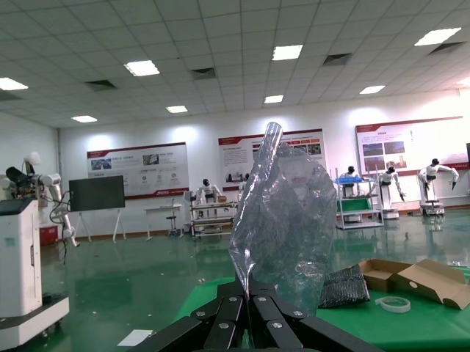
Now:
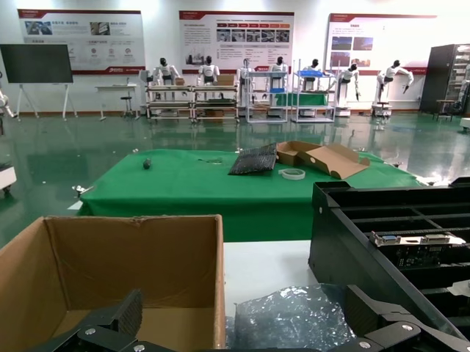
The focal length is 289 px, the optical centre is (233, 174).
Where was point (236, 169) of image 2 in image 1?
[324, 300]
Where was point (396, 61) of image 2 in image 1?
[435, 160]
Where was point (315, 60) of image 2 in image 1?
[350, 167]
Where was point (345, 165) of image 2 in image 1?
[453, 288]
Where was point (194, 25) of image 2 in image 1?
[232, 148]
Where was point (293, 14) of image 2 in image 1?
[321, 130]
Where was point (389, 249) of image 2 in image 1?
out of view
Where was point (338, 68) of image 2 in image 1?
[376, 172]
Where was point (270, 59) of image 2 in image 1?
[306, 171]
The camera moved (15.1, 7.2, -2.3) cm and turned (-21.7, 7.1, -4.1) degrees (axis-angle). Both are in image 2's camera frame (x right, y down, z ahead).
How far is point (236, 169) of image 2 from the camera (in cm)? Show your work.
Same point in image 1: (324, 300)
Lens distortion: small
With the camera's turn undone = (324, 300) rotated by (21.7, -7.1, 4.1) degrees = (275, 186)
Disparity in x = 275 - 236 = 39 px
Pixels from centre = 275 - 233 = 42 px
Depth = (focal length · move right - pixels from centre · move ahead) / disparity = (289 · 15.1 - 42 · (-2.3)) / 39 = (4363.9 - (-96.6)) / 39 = 4460.5 / 39 = 114.4 cm
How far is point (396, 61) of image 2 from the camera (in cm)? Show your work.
Same point in image 1: (435, 160)
Lens distortion: small
With the camera's turn undone = (435, 160) rotated by (21.7, -7.1, 4.1) degrees = (404, 62)
Disparity in x = 404 - 396 = 8 px, too small to triangulate
Depth by eye ≈ 712.7 cm
